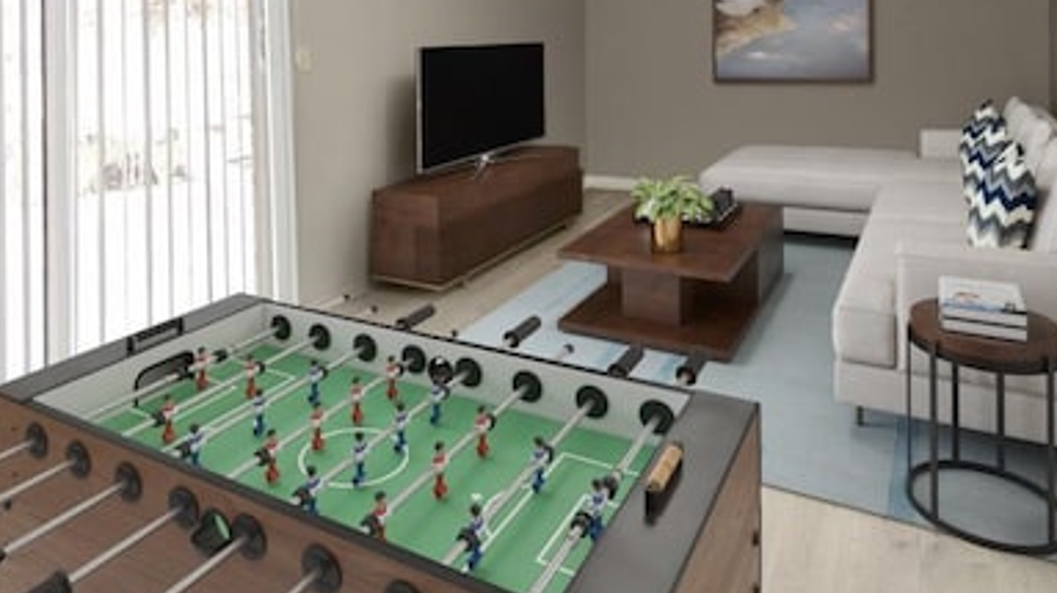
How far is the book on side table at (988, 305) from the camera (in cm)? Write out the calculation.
Opposite edges: (937, 303), (1028, 314)
Real span ≈ 23.7 cm
Span in the image = √((1028 - 937)² + (314 - 303)²) = 92 px
Focal length ≈ 890 px
Distance from the camera = focal length × real span / span in the image = 890 × 23.7 / 92 = 229.3 cm
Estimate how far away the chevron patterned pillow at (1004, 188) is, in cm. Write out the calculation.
Opposite edges: (1004, 142), (1004, 248)
Real span ≈ 37.0 cm
Span in the image = 248 - 142 = 106 px
Distance from the camera = focal length × real span / span in the image = 890 × 37.0 / 106 = 310.7 cm
